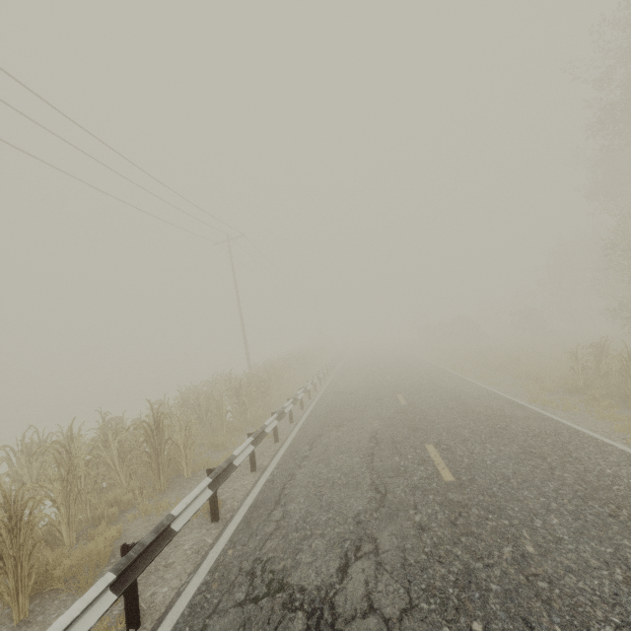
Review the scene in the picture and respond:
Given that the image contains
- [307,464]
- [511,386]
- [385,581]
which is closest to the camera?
[385,581]

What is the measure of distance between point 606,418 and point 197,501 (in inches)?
396

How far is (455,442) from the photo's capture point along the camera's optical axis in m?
7.21

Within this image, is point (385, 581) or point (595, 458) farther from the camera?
point (595, 458)

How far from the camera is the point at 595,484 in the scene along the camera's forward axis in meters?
4.93

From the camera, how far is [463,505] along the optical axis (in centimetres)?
470

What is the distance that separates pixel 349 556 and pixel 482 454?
3.87 m

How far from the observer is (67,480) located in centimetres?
550

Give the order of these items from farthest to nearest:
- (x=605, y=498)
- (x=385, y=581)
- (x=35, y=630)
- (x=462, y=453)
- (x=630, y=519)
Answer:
(x=462, y=453) → (x=605, y=498) → (x=630, y=519) → (x=35, y=630) → (x=385, y=581)

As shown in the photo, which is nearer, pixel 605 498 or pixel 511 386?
pixel 605 498

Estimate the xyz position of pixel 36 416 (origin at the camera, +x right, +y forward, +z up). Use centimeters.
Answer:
(-2235, 2531, -811)

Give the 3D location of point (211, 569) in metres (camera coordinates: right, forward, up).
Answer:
(-1.37, 4.15, -3.34)

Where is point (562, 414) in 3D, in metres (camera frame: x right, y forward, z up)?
(7.06, 9.02, -2.83)

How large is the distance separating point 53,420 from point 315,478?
24.6 meters

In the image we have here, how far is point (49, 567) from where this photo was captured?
4363mm

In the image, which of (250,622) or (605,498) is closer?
(250,622)

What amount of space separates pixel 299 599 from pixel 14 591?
354 cm

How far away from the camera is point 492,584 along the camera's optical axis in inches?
129

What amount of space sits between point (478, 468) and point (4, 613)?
7.27 m

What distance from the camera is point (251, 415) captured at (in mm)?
12344
